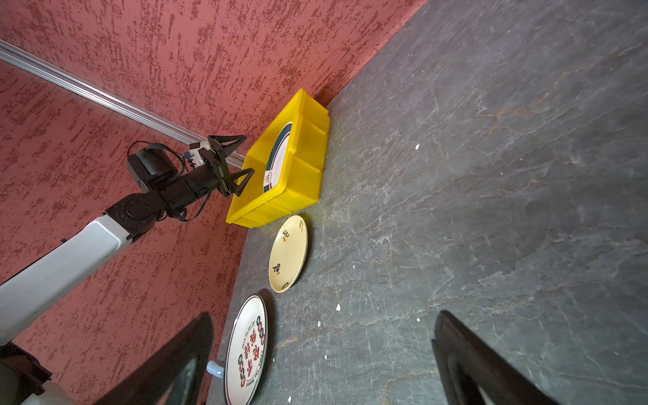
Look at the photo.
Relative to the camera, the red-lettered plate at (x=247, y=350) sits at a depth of 49.8 cm.
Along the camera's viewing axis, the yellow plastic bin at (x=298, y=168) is 45.4 cm out.
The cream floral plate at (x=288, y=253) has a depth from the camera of 50.6 cm.
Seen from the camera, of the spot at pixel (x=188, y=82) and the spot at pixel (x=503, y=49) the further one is the spot at pixel (x=188, y=82).
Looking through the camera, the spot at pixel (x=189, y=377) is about 8.4 cm away.
